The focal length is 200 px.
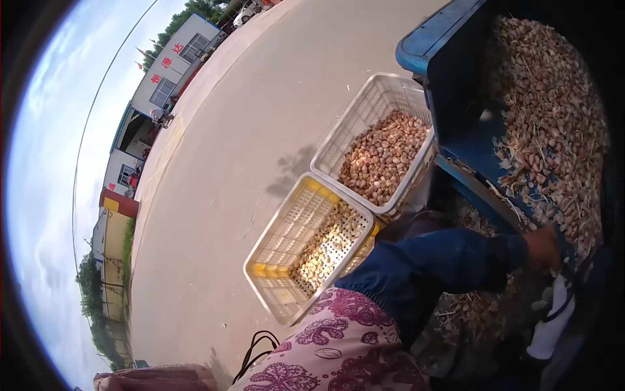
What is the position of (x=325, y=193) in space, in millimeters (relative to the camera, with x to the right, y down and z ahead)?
(59, -28, 951)

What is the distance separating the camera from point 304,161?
130.7cm

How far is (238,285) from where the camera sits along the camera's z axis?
1328 mm

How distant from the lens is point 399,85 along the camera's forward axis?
0.71 m

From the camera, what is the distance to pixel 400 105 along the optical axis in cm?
85.4

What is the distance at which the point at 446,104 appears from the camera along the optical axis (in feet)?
1.23

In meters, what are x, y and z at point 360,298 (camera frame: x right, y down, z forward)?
(0.045, 0.095, 0.172)

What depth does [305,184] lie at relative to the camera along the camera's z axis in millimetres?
813

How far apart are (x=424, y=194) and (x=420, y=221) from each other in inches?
10.30

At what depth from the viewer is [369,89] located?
2.478ft

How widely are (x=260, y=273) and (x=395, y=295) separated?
0.83 metres

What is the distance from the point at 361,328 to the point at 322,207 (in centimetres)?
83.8

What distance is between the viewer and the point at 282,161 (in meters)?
1.43

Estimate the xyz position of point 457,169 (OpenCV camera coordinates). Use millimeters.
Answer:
(360, -75, 401)

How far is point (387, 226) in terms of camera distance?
0.55 m
